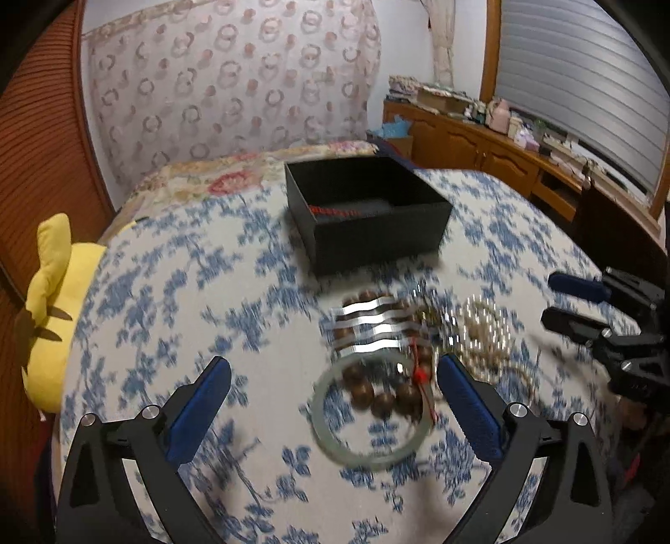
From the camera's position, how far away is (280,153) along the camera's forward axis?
4.073ft

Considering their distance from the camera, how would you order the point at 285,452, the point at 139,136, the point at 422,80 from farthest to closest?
the point at 422,80, the point at 139,136, the point at 285,452

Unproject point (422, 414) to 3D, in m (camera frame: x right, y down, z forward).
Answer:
(0.052, 0.076, 0.132)

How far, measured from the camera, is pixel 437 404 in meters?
0.144

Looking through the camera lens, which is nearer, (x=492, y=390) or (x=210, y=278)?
(x=492, y=390)

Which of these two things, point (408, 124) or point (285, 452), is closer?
point (285, 452)

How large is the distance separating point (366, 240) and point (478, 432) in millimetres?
162

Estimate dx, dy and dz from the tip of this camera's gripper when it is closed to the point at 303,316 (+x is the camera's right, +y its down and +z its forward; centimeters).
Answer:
(-2.3, -1.1, 6.0)

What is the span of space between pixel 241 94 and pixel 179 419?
2117 millimetres

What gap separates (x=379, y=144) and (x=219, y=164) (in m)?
0.924

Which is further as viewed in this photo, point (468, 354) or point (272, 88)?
point (272, 88)

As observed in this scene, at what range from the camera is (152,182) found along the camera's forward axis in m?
0.952

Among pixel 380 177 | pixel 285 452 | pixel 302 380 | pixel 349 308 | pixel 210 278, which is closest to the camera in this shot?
pixel 285 452

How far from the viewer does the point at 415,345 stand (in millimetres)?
162

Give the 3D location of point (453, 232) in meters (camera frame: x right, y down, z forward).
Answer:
(0.139, -0.061, 0.273)

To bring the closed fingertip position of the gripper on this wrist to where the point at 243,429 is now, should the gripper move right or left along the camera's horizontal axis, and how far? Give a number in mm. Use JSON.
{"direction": "left", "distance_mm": 55}

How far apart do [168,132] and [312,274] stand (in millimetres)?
2054

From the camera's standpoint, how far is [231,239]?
25.3 centimetres

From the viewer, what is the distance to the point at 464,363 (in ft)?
0.521

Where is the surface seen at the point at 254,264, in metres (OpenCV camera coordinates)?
(-0.073, -0.019, 0.228)

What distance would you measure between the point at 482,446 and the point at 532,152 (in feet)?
5.220

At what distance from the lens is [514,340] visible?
0.174 metres

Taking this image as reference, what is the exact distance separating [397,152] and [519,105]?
3.533 ft

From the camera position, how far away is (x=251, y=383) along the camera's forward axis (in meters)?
0.153

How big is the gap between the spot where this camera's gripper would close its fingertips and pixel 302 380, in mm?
42

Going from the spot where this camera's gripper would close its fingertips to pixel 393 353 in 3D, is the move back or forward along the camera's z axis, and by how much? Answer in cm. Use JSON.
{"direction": "forward", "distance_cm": 1.9}

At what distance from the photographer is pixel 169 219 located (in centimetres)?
28.6
